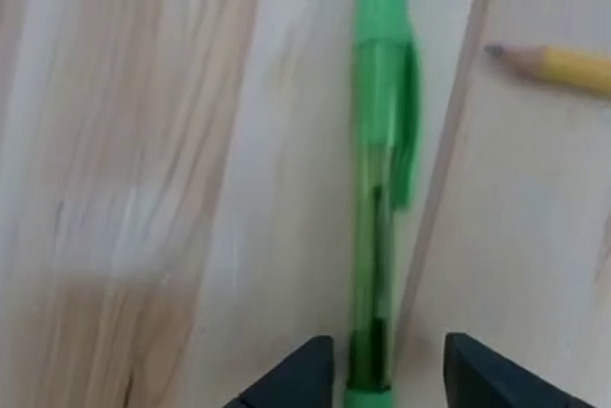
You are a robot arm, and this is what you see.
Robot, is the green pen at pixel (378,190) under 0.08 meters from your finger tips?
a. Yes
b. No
a
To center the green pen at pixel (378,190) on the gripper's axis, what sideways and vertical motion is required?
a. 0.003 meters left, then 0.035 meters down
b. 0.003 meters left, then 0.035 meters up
b
